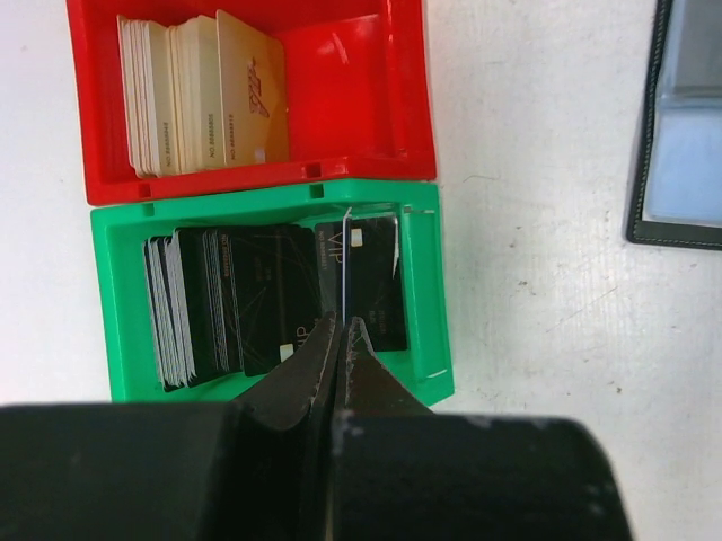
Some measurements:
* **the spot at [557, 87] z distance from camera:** 258mm
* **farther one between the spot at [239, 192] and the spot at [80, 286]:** the spot at [80, 286]
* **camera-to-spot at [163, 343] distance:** 246mm
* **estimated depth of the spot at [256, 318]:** 270mm
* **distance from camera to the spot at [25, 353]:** 343mm
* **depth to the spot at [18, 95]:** 326mm
